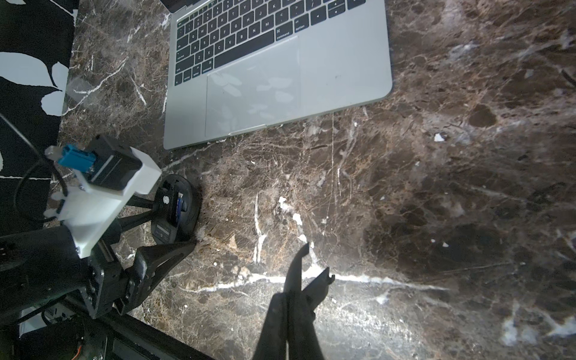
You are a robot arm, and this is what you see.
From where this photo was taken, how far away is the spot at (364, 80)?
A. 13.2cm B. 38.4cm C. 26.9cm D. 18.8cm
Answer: D. 18.8cm
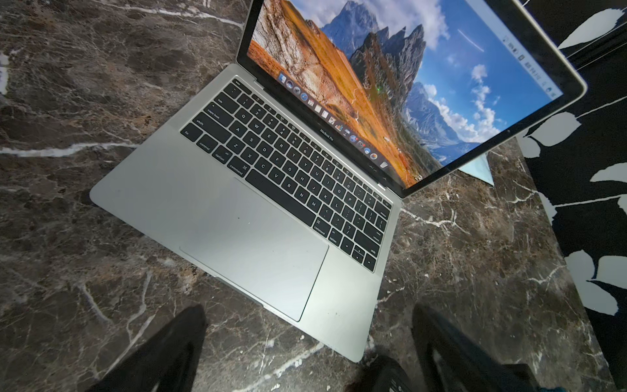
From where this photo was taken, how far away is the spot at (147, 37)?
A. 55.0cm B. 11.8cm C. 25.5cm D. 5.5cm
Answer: C. 25.5cm
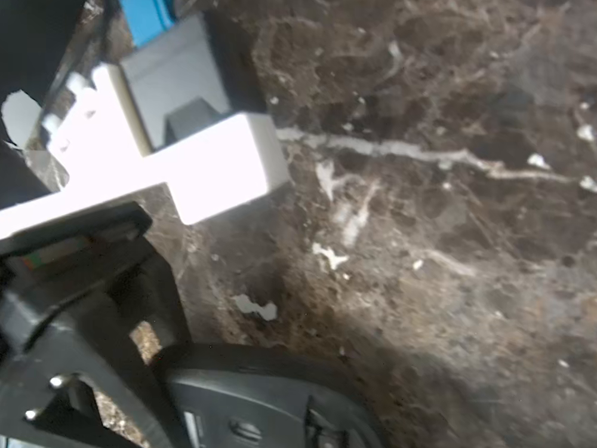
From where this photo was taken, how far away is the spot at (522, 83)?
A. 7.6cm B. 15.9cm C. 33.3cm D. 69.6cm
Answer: B. 15.9cm
